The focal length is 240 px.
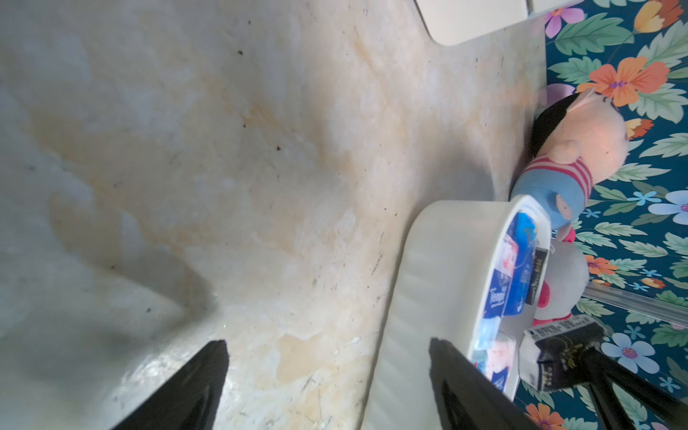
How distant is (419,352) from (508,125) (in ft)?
0.908

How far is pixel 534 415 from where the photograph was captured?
637 millimetres

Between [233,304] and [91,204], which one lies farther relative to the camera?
[233,304]

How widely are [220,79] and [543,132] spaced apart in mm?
422

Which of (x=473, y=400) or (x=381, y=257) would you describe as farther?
(x=381, y=257)

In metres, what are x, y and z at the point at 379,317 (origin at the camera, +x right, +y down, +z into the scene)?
(0.035, 0.073, 0.186)

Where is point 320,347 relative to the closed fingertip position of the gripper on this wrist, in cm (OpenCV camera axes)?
(-0.9, 2.7, 5.6)

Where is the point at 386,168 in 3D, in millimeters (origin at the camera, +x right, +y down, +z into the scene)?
(36, -30, 164)

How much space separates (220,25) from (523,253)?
22.5 centimetres

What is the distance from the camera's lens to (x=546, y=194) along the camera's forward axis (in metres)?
0.287

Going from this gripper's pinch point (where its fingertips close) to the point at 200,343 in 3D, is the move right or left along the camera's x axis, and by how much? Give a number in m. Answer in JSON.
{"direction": "left", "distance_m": 0.059}

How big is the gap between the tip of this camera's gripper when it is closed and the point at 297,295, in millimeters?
44

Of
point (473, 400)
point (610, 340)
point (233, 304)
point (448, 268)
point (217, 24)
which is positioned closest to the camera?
point (473, 400)

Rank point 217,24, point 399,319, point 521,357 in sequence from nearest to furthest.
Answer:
point 217,24, point 399,319, point 521,357

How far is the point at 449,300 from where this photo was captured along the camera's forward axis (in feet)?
0.474

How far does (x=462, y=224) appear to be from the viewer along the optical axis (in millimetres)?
153

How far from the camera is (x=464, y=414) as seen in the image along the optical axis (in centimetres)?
7.5

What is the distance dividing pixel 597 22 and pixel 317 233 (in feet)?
1.526

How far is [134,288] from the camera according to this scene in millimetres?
88

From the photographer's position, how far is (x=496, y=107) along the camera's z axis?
261mm

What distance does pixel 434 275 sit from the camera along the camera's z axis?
157 millimetres

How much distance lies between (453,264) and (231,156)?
0.135m

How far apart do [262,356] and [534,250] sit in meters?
0.215

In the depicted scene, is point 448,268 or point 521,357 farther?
point 521,357

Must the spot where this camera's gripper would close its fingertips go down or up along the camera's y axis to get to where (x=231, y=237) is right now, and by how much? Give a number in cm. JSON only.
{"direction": "up", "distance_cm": 4.2}

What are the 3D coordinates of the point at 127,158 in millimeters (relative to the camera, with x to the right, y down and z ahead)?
(-70, -18, 81)

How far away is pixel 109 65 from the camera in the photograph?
7.5 centimetres
